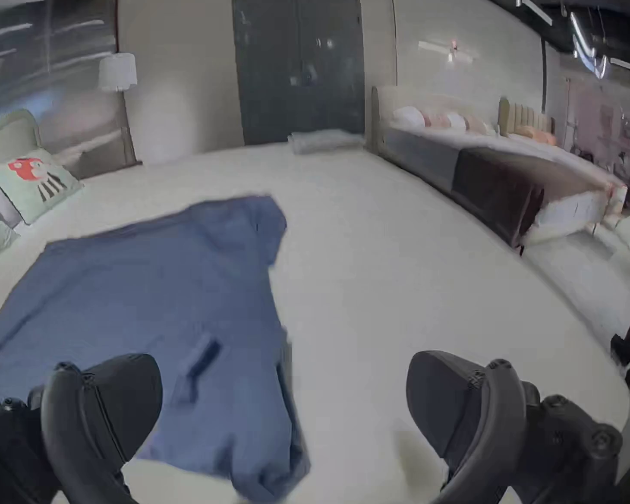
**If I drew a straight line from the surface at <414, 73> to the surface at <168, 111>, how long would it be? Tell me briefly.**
Roughly 9.8 feet in a straight line.

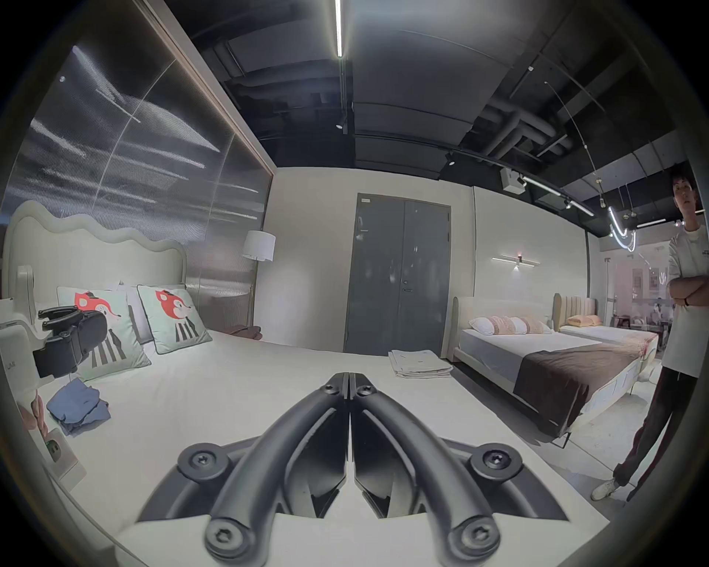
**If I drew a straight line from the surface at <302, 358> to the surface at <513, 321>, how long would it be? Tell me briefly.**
Roughly 9.0 feet in a straight line.

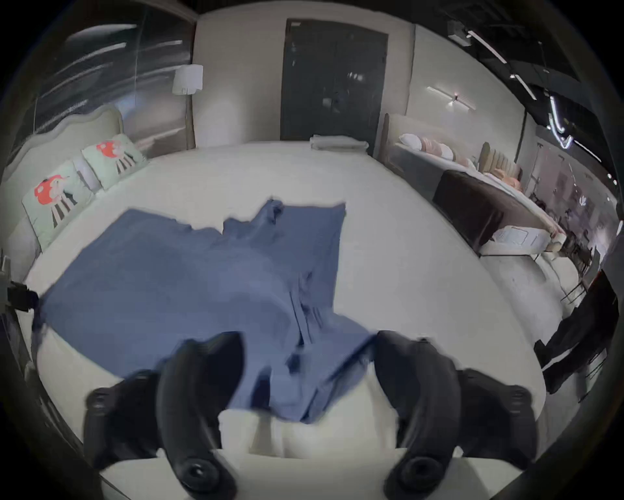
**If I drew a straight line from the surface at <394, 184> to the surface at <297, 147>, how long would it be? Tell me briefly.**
Roughly 2.0 feet in a straight line.

